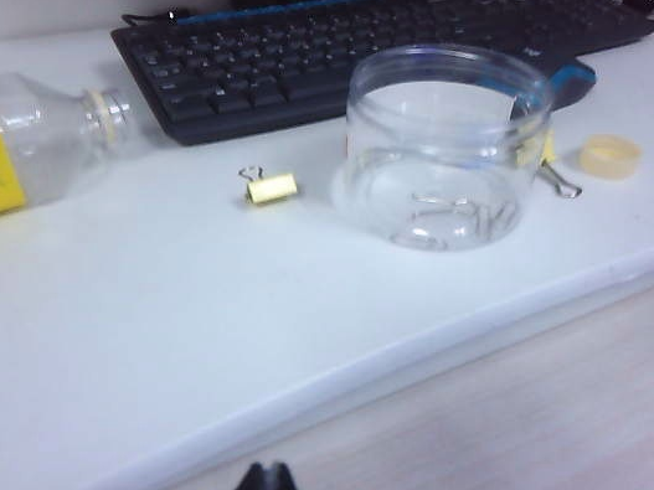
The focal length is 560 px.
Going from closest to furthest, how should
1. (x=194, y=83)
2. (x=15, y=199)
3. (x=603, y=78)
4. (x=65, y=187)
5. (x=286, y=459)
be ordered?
(x=286, y=459)
(x=15, y=199)
(x=65, y=187)
(x=194, y=83)
(x=603, y=78)

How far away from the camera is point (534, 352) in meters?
0.30

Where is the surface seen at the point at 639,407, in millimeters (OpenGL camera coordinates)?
(154, -80, -278)

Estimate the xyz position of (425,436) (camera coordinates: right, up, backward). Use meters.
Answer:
(0.046, -0.090, -0.265)

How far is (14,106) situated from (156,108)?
0.09m

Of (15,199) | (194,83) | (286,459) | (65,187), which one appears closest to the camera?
(286,459)

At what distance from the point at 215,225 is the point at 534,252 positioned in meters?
0.16

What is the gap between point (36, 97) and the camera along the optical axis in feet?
0.93

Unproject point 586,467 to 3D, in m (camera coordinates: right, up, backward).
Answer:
(0.117, -0.100, -0.254)

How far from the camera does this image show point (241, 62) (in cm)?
39.4

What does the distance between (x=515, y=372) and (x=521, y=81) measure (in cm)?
15.1

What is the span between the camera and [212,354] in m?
0.23

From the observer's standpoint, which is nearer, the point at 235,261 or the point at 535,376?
the point at 235,261

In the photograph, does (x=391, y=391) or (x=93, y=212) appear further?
(x=93, y=212)

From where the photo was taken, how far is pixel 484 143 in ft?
0.80

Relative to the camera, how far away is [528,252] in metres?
0.28

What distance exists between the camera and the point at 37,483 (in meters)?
0.18

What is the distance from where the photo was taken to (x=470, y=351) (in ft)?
0.91

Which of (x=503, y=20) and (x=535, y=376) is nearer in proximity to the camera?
(x=535, y=376)

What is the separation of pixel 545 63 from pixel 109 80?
1.036 feet

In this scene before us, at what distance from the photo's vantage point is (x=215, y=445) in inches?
8.06

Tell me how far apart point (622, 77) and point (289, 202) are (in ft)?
0.99

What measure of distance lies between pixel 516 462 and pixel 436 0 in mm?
388
